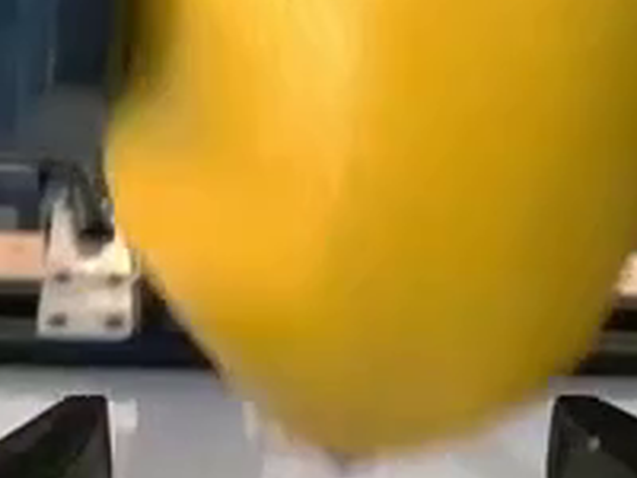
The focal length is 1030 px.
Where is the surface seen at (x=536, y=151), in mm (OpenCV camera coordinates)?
(16, -6, 78)

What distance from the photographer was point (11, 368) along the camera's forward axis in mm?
519

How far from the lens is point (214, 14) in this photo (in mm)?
80

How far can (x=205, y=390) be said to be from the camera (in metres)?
0.52

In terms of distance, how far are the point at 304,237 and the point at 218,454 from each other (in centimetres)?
40.7

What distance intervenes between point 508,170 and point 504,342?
0.01 meters

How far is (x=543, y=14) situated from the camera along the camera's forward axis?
7.6 centimetres

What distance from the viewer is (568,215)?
0.265ft

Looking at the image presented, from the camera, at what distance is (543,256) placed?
81mm

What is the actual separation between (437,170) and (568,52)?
0.50 inches

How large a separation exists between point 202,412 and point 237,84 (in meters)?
0.43

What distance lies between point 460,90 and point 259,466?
0.41 meters

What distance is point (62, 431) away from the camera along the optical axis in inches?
3.64

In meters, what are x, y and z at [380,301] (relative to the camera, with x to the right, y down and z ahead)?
(0.005, 0.005, 0.080)

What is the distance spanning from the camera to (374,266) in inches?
3.12

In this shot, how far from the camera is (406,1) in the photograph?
75 millimetres

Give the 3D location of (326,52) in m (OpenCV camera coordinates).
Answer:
(0.000, -0.014, 0.077)
